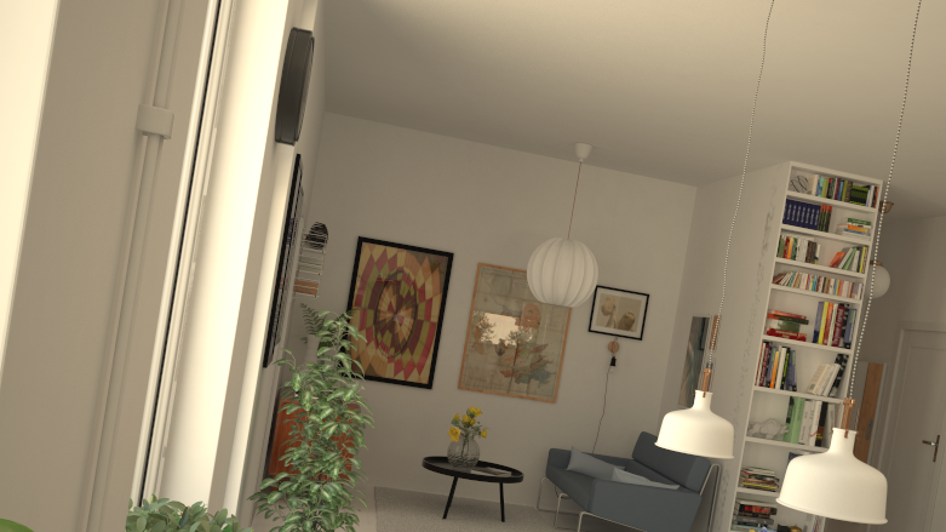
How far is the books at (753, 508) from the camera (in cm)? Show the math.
Opposite edges: (736, 507), (776, 513)
True span ≈ 29.0 cm
Span in the image = √((776 − 736)² + (513 − 507)²) = 40 px
Focal length ≈ 1070 px
Depth = focal length × true span / span in the image = 1070 × 29.0 / 40 = 775.8 cm
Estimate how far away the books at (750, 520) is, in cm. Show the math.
Opposite edges: (732, 519), (772, 522)
True span ≈ 28.7 cm
Span in the image = √((772 − 732)² + (522 − 519)²) = 40 px
Depth = focal length × true span / span in the image = 1070 × 28.7 / 40 = 767.7 cm
